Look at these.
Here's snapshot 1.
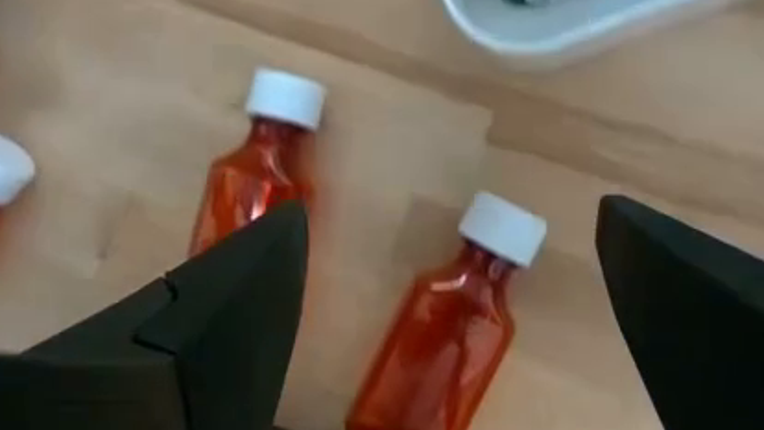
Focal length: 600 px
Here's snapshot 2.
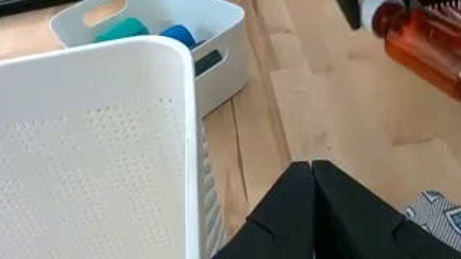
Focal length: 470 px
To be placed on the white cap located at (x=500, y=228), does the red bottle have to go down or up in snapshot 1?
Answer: Up
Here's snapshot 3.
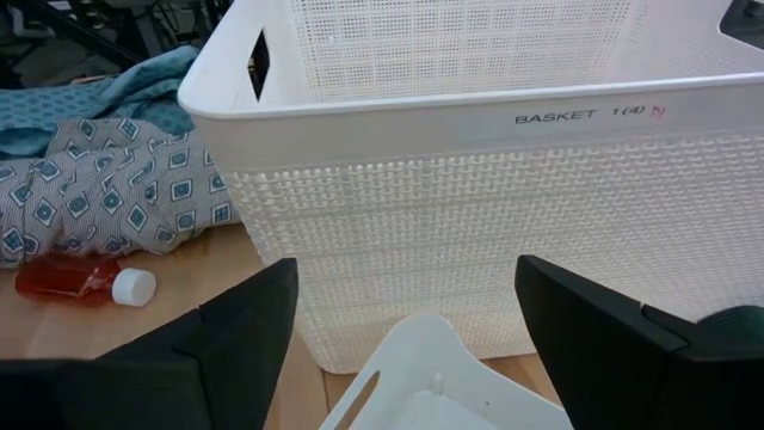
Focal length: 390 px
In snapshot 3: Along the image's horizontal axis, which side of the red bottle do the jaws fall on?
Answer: Right
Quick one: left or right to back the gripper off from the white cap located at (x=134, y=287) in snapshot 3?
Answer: Right
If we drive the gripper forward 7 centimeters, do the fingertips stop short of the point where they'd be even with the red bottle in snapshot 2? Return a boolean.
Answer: True
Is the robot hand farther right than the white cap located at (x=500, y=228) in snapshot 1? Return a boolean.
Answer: False
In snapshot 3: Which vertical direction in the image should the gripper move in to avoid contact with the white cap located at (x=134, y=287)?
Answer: Up
